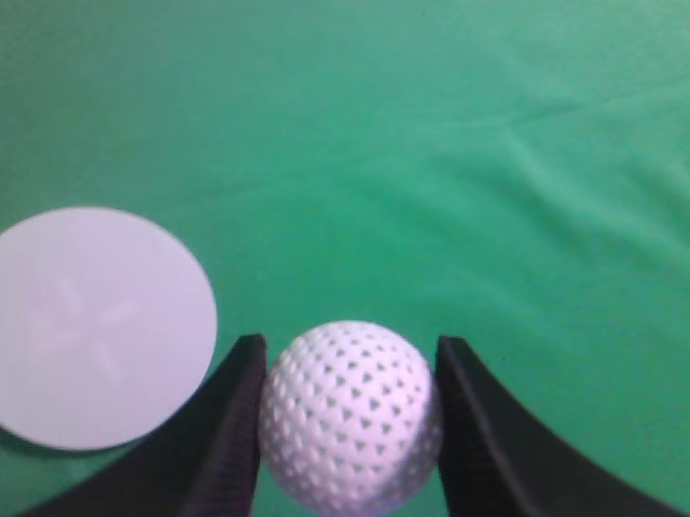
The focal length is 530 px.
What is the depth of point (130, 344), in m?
0.260
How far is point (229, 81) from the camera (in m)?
0.270
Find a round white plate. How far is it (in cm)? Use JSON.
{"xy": [109, 323], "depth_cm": 25.9}
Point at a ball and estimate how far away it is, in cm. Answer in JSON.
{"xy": [350, 431], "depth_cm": 9.5}
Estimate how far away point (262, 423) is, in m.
0.100
